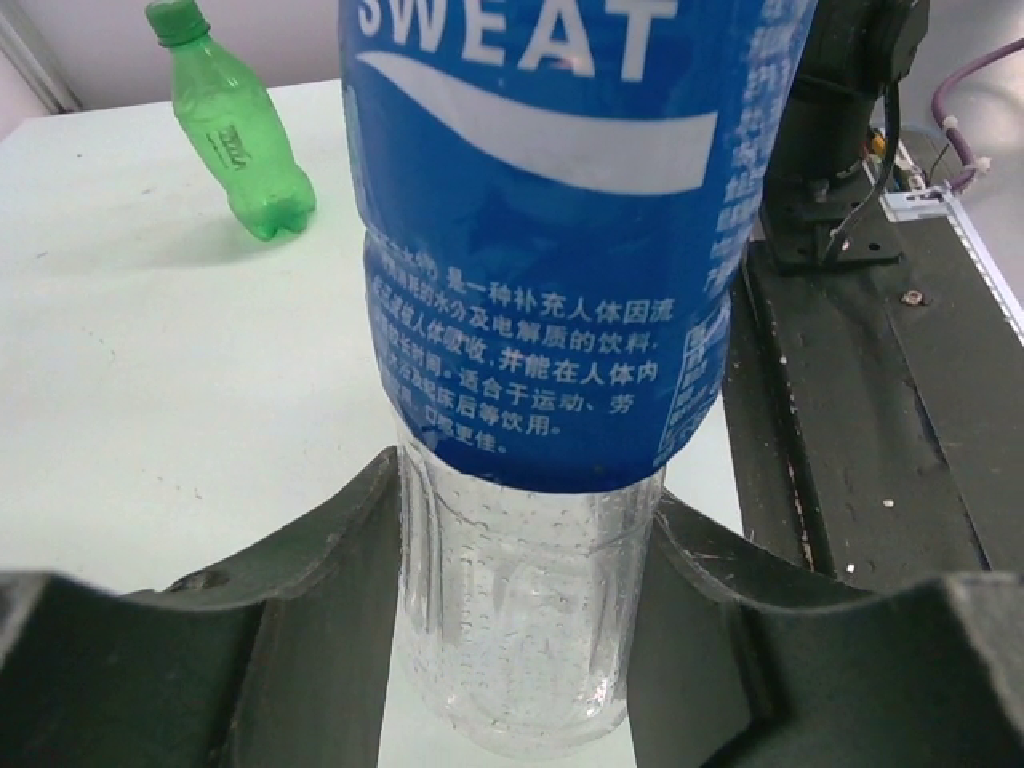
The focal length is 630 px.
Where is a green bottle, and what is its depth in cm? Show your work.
Position in the image: (226, 111)
Edges: (187, 137), (268, 96)
Size in the image = sqrt((268 - 187)^2 + (137 - 96)^2) = 91 px
Actual size: about 6.0 cm
Distance from the camera = focal length * actual size / size in the image = 630 * 6.0 / 91 = 41.5 cm
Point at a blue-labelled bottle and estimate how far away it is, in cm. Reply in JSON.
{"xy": [560, 156], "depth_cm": 5.8}
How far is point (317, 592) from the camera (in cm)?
7.3
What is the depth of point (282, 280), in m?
0.446
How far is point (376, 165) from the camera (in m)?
0.067
